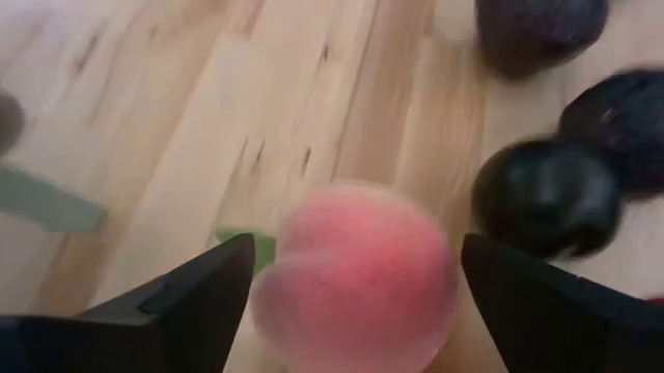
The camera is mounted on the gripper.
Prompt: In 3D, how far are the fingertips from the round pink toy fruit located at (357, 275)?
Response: About 0.5 inches.

